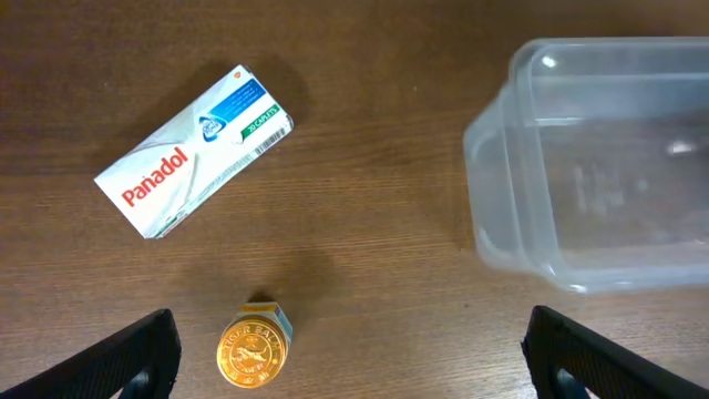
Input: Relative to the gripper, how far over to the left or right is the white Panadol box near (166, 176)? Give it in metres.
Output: 0.119 metres to the left.
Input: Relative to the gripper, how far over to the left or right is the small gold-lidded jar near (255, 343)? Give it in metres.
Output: 0.056 metres to the left.
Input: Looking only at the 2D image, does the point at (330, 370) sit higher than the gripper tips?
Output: No.
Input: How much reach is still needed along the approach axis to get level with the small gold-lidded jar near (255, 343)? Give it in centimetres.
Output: 7.6 centimetres.
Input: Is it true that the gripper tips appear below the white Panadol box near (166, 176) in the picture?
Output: Yes.
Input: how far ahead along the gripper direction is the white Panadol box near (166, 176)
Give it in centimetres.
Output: 13.9 centimetres.
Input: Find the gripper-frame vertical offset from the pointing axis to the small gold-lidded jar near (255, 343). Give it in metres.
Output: 0.090 metres down.
